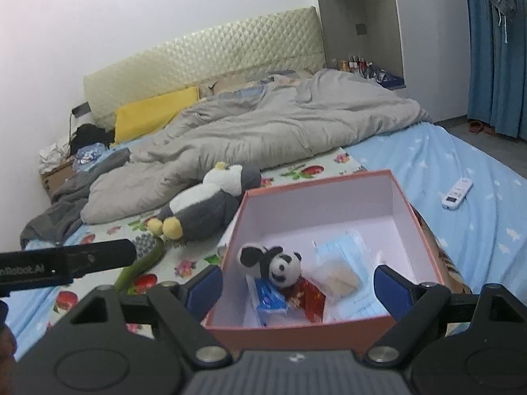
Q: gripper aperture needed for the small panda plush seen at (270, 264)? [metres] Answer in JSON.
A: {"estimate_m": 0.055}
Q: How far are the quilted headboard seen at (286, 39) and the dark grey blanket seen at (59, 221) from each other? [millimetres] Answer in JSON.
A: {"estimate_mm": 1819}
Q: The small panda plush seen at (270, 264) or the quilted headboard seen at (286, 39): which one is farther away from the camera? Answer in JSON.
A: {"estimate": "quilted headboard"}
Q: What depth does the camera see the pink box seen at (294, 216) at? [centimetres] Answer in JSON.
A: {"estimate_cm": 63.5}
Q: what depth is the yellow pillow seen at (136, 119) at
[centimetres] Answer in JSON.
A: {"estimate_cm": 168.3}
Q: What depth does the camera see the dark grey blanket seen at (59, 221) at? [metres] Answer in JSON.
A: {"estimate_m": 0.847}
